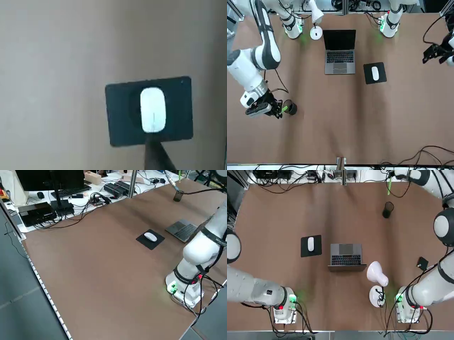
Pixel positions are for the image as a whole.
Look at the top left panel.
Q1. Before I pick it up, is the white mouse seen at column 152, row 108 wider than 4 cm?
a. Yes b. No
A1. a

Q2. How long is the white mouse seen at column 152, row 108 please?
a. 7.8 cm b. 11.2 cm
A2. b

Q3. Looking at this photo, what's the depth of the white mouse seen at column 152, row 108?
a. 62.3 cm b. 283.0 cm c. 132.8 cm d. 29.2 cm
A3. a

